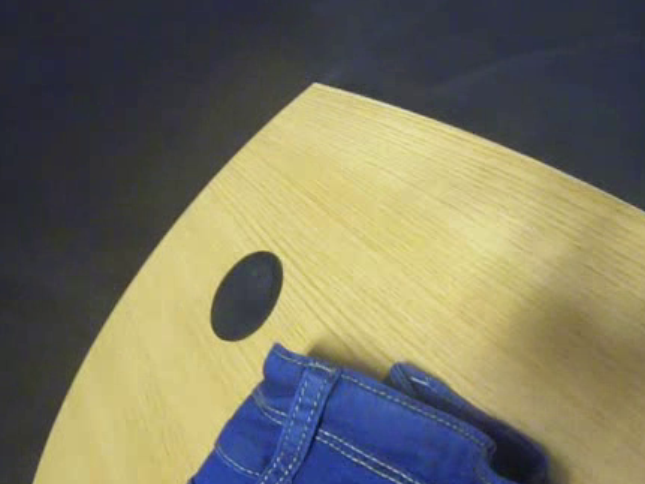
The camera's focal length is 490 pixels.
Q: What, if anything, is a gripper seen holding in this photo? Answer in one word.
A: Nothing
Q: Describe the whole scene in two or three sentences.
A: A folded blue denim garment lies on a light wooden surface with curved edges that meet at a corner. A dark oval disc sits in the surface near the garment. The background beyond the edges is dark and plain.
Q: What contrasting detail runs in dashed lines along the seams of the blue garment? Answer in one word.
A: Stitching
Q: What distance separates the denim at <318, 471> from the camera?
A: 14.1 cm.
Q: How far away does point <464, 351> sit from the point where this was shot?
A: 15.5 cm.
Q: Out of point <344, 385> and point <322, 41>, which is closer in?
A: Point <344, 385>.
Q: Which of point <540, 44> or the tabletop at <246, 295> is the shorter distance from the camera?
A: The tabletop at <246, 295>.
